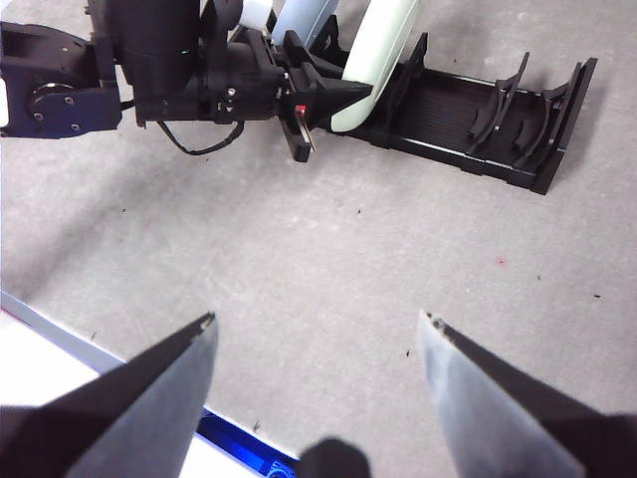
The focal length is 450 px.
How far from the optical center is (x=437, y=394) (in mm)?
118

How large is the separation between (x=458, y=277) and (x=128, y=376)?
0.407m

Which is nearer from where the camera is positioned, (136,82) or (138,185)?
(136,82)

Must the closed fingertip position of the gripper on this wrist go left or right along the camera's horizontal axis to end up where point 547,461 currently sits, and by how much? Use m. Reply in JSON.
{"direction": "right", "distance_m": 0.037}

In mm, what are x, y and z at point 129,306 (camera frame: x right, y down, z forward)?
(-223, 78, 512)

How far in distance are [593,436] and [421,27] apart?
630 millimetres

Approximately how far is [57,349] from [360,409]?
35.0cm

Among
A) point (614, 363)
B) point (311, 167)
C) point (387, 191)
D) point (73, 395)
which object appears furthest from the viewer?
point (311, 167)

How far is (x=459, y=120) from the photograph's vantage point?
52.5 centimetres

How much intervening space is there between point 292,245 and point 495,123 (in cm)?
25.9

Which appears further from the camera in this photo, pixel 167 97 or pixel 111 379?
pixel 167 97

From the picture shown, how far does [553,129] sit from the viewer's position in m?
0.422

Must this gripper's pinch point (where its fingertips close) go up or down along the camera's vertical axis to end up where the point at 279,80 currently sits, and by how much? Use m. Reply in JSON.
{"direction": "up", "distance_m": 0.154}

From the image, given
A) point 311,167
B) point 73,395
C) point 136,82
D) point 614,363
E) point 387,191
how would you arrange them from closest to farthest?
1. point 73,395
2. point 136,82
3. point 614,363
4. point 387,191
5. point 311,167

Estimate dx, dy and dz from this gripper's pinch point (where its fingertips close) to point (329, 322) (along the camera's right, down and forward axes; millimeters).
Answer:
(4, 62, 329)

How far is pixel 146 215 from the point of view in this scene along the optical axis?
56.0 centimetres

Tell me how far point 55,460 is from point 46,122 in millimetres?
339

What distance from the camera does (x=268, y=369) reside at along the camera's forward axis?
45.4cm

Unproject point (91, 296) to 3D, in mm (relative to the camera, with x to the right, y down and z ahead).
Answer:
(-275, 69, 527)

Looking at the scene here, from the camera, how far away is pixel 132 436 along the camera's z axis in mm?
81

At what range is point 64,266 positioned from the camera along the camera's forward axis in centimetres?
55.1

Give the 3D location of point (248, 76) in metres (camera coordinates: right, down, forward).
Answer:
(-0.062, -0.128, 0.358)

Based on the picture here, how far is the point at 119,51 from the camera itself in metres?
0.327

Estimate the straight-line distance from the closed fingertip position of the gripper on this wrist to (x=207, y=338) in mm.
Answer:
36

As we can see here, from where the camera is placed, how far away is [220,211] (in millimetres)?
543

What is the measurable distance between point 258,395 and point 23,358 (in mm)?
287
